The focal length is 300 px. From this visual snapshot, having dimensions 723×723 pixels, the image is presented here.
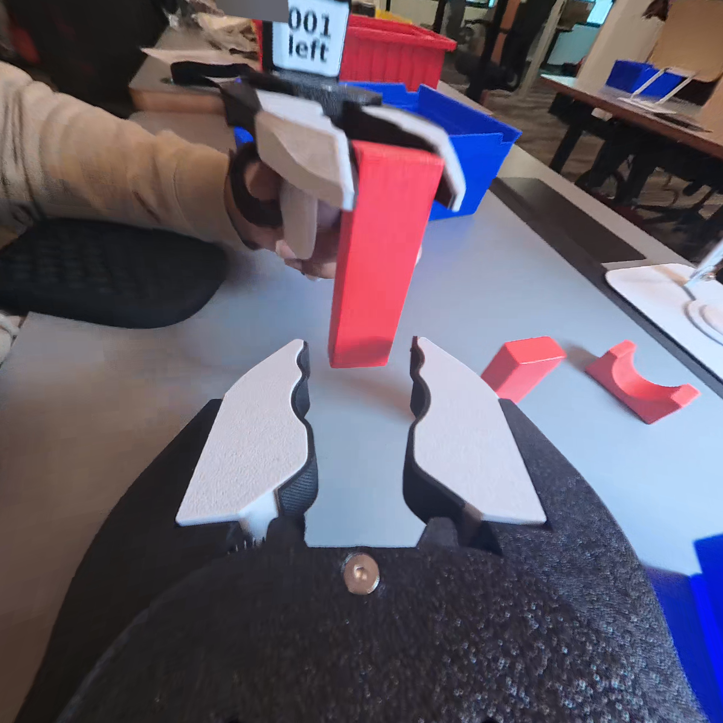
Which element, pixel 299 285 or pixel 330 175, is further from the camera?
pixel 299 285

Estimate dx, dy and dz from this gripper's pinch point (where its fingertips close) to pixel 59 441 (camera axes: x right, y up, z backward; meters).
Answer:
(-0.184, -0.057, -0.041)

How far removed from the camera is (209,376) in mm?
225

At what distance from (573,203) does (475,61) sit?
3339 millimetres

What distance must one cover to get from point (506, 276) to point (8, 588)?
0.45m

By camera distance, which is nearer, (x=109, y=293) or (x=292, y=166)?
(x=292, y=166)

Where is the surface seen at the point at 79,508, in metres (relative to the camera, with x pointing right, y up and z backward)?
(-0.153, -0.080, -0.165)

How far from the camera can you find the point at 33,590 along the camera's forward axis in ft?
0.47

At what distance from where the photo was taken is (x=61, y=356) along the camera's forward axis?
8.69 inches

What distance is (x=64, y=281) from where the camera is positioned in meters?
0.24

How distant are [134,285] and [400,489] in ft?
0.85

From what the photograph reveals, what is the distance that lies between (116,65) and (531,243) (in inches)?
42.84

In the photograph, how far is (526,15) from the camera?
2532 mm

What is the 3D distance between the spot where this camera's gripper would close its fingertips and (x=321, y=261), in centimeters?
7.7

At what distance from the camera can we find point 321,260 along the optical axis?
0.19 meters

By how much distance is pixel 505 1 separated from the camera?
89.69 inches

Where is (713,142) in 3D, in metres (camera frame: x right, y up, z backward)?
(1.280, 0.796, -1.104)

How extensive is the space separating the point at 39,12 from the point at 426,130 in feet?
3.86

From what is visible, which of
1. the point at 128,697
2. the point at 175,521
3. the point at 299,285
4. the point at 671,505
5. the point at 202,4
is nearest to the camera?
the point at 128,697

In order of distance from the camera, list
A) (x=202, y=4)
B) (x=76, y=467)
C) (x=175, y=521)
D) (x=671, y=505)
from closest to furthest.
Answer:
(x=175, y=521), (x=76, y=467), (x=671, y=505), (x=202, y=4)

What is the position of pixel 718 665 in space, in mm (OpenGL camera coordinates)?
(171, -146, -146)

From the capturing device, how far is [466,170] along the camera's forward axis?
1.191 feet

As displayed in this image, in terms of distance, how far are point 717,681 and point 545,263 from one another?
0.37 meters

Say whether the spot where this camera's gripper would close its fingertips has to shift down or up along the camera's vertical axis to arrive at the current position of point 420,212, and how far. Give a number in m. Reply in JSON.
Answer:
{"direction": "up", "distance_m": 0.044}

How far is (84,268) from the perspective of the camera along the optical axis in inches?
9.87

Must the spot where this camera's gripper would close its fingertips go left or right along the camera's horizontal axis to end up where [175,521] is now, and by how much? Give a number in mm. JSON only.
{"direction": "left", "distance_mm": 37}

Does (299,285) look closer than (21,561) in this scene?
No
